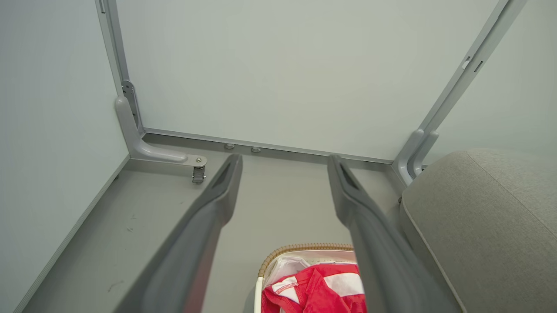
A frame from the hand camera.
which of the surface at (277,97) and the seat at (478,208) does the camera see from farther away the surface at (277,97)
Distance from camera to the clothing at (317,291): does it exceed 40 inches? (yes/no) no
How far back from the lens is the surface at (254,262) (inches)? 21.5 inches
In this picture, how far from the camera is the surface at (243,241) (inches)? 22.9 inches
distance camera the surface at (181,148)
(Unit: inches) 31.7 inches
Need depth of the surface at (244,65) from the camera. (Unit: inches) 24.1 inches
